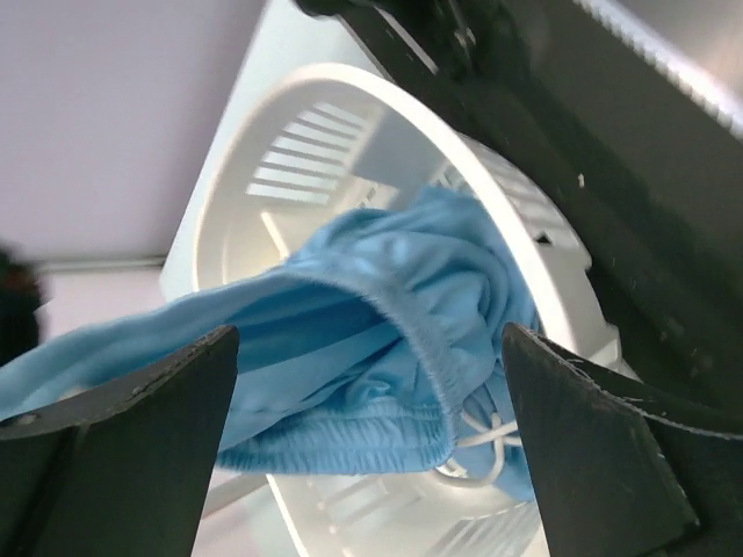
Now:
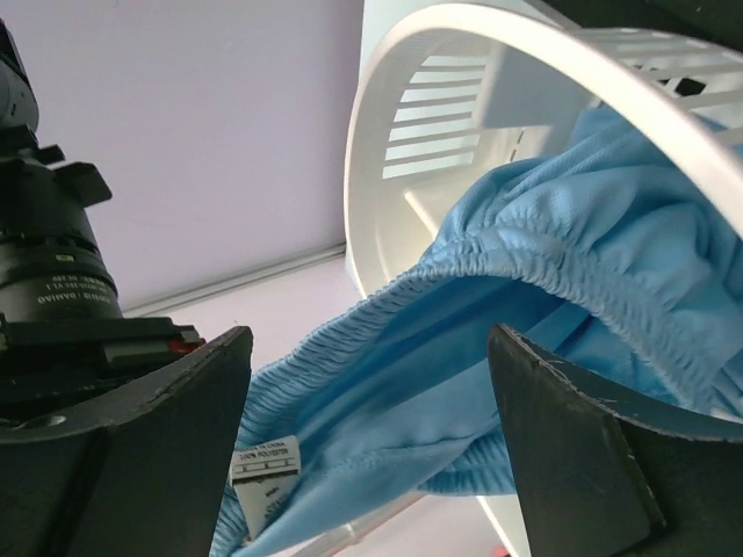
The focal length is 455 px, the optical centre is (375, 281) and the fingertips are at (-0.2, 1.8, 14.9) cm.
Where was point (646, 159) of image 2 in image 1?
[458, 234]
